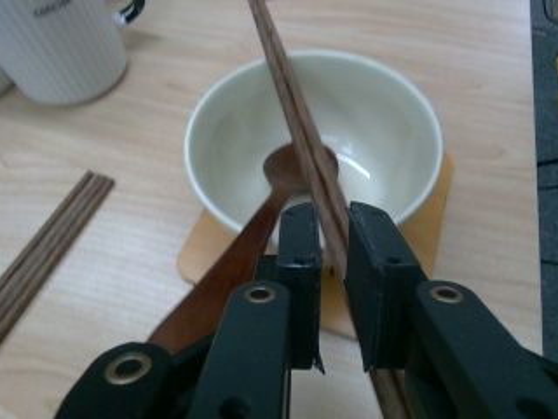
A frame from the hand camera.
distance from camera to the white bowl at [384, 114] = 208 millimetres
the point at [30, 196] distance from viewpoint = 257 millimetres
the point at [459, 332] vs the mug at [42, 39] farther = the mug at [42, 39]
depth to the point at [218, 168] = 202 millimetres
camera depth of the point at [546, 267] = 811 millimetres
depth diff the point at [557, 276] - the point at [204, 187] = 624 millimetres
